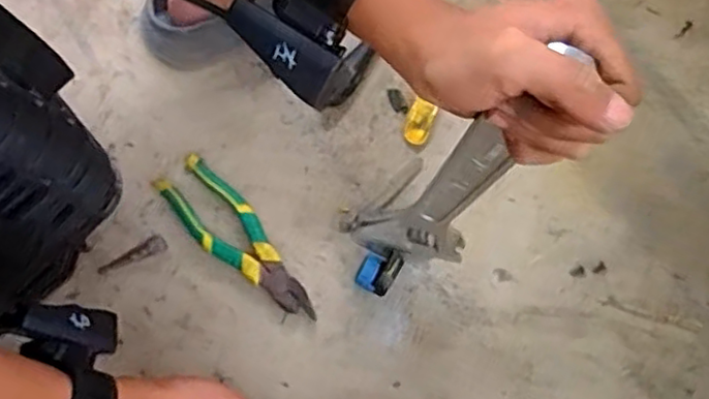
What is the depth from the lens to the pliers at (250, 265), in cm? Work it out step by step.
Edge pixels: (185, 166), (316, 320)
Actual size across the line of sight ≈ 19.2 cm
Size in pixels = √((316 - 185)² + (320 - 166)²) = 202 px
Focal length ≈ 670 px
Distance from the camera = focal length · actual size / size in pixels = 670 · 19.2 / 202 = 63.7 cm
